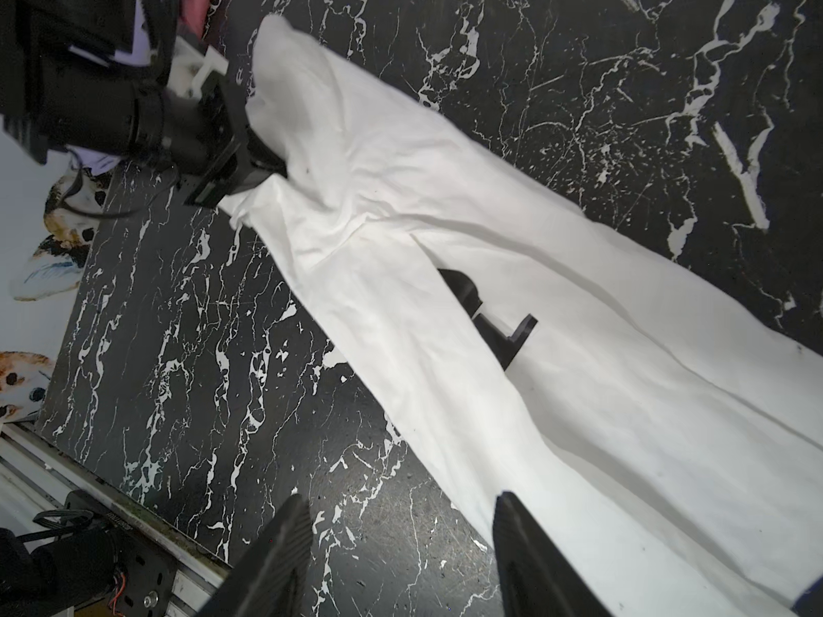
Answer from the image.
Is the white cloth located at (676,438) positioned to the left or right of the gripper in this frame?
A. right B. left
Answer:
A
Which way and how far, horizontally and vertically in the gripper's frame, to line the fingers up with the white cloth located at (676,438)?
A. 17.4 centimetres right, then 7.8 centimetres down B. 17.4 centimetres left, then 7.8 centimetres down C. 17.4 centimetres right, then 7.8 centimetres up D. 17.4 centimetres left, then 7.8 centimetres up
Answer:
A
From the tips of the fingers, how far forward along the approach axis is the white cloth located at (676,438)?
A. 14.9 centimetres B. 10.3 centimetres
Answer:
B
